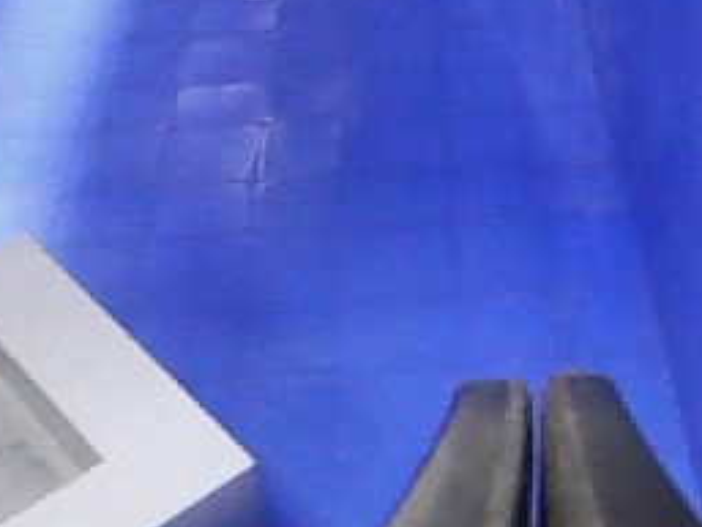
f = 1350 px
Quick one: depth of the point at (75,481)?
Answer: 26.3 cm
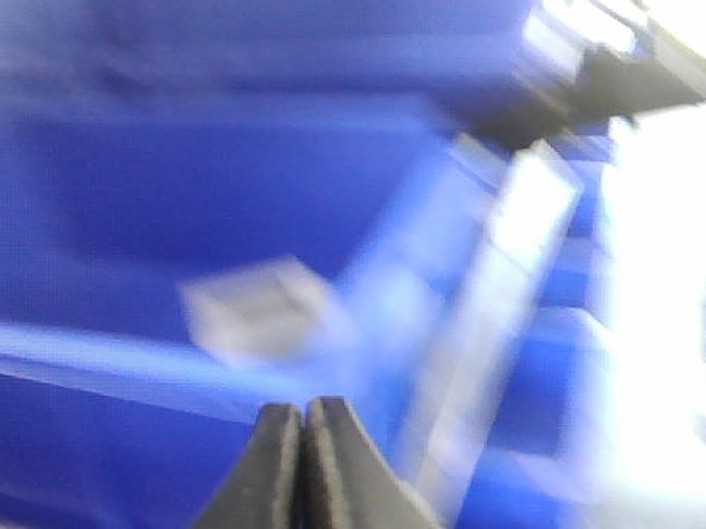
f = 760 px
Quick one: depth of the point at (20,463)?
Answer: 41.1 cm
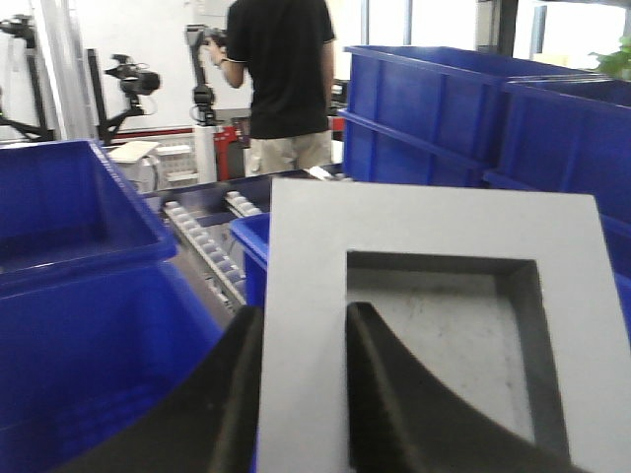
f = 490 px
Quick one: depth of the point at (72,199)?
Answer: 93.2 cm
